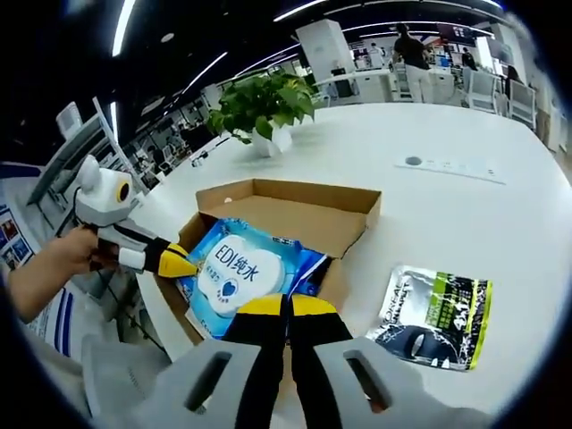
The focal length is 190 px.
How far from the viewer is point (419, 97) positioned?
1662 millimetres

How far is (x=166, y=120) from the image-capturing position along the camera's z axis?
4.81 meters

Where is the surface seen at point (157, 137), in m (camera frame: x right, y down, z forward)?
(-4.299, -2.462, 4.840)

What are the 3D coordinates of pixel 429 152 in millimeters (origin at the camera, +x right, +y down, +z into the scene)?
(353, -146, 352)

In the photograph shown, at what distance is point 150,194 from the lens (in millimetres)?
1153

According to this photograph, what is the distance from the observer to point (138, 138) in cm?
449.5

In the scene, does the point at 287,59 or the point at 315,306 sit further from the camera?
the point at 287,59

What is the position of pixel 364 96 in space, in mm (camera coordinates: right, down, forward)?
(1220, -1805, 2400)

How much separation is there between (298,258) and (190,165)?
1255 mm

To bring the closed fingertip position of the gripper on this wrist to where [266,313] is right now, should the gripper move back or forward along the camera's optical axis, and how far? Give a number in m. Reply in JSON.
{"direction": "back", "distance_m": 0.043}

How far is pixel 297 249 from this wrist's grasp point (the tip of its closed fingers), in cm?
2.9

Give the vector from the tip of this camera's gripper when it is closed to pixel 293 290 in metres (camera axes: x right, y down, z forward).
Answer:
(-0.007, -0.002, -0.008)

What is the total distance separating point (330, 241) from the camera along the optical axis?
0.20 m

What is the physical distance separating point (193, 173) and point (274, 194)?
750 millimetres

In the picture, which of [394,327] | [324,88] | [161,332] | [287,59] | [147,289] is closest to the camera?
[394,327]

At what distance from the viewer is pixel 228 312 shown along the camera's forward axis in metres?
0.13

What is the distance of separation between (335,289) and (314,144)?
1.723 feet

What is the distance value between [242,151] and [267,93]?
0.41 metres

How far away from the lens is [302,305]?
9.1 centimetres

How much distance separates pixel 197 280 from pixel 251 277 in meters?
0.08

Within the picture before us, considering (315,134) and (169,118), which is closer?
(315,134)

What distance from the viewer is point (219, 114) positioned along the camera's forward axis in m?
0.54

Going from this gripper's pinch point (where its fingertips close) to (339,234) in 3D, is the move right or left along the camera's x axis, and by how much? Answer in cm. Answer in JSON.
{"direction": "right", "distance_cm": 5.1}

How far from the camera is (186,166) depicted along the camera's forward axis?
1193 millimetres

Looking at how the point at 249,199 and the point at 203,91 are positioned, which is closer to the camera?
the point at 249,199

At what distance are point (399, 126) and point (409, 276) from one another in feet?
1.71

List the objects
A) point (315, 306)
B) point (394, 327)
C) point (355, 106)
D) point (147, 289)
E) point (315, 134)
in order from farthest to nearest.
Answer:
1. point (355, 106)
2. point (315, 134)
3. point (147, 289)
4. point (394, 327)
5. point (315, 306)
